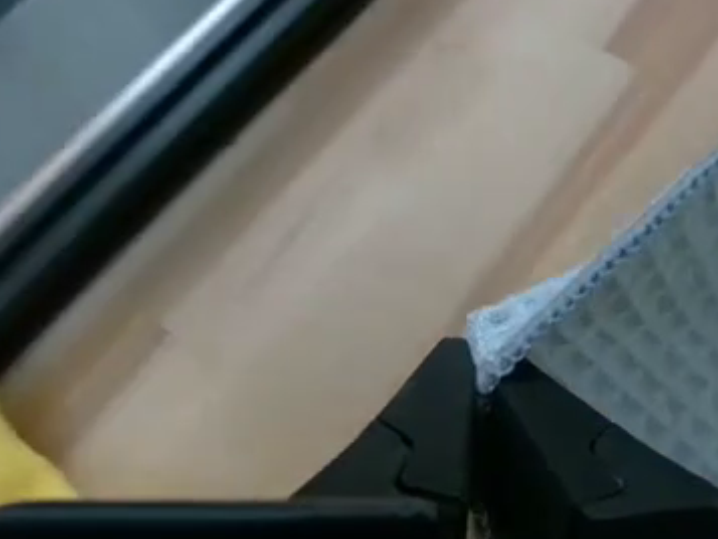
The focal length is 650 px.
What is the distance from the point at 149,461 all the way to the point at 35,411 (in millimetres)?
36

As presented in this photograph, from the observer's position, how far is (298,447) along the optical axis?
0.509ft

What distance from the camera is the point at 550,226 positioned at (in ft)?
0.520

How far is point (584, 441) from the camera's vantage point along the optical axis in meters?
0.068

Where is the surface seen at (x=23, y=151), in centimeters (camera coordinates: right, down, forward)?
(-56.2, -19.9, 115.0)

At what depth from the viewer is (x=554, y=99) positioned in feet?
0.557

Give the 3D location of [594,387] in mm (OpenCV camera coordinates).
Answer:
(45, 22, 120)

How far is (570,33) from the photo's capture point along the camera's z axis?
175 millimetres

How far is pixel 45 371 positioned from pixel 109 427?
0.082 feet

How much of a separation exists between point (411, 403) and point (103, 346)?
0.120 m

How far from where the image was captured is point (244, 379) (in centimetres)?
16.4

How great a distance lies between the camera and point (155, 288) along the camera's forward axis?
17.8 cm

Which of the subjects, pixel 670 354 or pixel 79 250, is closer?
pixel 670 354

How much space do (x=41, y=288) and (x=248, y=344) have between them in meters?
0.057

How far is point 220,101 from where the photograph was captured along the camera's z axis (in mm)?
185

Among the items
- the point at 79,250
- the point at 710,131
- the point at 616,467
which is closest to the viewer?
the point at 616,467

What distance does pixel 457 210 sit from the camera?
0.543ft

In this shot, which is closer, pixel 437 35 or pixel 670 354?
pixel 670 354

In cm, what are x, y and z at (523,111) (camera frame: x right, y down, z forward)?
(4.4, -4.2, 17.1)

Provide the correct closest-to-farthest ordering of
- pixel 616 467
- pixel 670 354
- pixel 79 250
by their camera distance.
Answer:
1. pixel 616 467
2. pixel 670 354
3. pixel 79 250

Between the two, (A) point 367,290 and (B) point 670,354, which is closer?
(B) point 670,354

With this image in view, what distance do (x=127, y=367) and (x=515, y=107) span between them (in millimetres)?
122

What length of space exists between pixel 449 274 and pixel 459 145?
36mm
